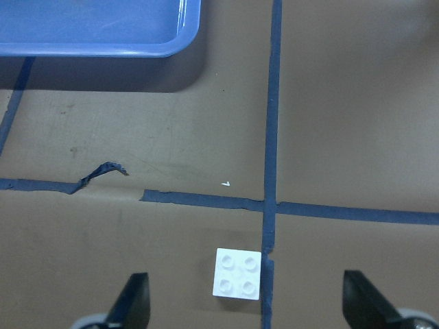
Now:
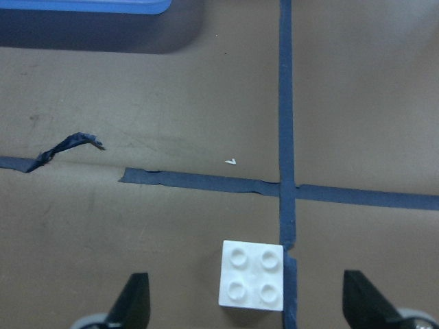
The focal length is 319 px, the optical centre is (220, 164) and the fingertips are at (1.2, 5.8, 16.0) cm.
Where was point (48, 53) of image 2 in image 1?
[81, 95]
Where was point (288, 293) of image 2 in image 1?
[266, 286]
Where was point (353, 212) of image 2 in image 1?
[321, 224]
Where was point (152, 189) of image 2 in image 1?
[165, 206]
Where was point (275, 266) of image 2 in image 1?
[254, 268]
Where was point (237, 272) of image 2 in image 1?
[226, 272]
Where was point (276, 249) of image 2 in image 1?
[256, 255]
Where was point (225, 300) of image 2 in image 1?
[217, 292]
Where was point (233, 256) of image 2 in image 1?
[223, 260]
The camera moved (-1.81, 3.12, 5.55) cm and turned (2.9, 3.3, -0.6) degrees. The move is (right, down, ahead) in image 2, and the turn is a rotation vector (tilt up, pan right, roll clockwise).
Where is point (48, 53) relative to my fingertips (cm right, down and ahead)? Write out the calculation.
Match in image 1: (81, 95)
Lens distortion: small
Without the rotation = (81, 95) rotated by (-2.9, -3.3, 0.6) degrees = (61, 109)
Shift in y = 109 - 53 = 56 px
Pixels from centre = 109 - 164 = -55 px
Depth = (focal length × move down - pixels from centre × move ahead) / shift = (319 × 3.12 - (-55) × 5.55) / 56 = (995.28 - (-305.25)) / 56 = 1300.53 / 56 = 23.2 cm
Right of the camera = (x - centre x) × depth / focal length = (48 - 220) × 23.2 / 319 = -12.5 cm
Down from the camera = (y - centre y) × depth / focal length = (53 - 164) × 23.2 / 319 = -8.1 cm
From the fingertips = (right, down, depth) - fingertips = (-12.5, -8.1, 23.2) - (1.2, 5.8, 16.0) = (-13.7, -13.9, 7.2) cm
If I closed now, would that point be between the fingertips? no
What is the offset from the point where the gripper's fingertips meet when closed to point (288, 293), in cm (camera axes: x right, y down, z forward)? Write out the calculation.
Match in image 1: (266, 286)
Lens distortion: small
Without the rotation = (266, 286) rotated by (-2.9, -3.3, 0.6) degrees = (247, 304)
Shift in x = 247 - 288 = -41 px
Pixels from centre = 247 - 220 = 27 px
Depth = (focal length × move right - pixels from centre × move ahead) / shift = (319 × (-1.81) - 27 × 5.55) / (-41) = (-577.39 - 149.85) / (-41) = -727.24 / (-41) = 17.7 cm
Right of the camera = (x - centre x) × depth / focal length = (288 - 220) × 17.7 / 319 = 3.8 cm
Down from the camera = (y - centre y) × depth / focal length = (293 - 164) × 17.7 / 319 = 7.2 cm
From the fingertips = (right, down, depth) - fingertips = (3.8, 7.2, 17.7) - (1.2, 5.8, 16.0) = (2.6, 1.4, 1.7) cm
If I closed now, would that point be between the fingertips? no
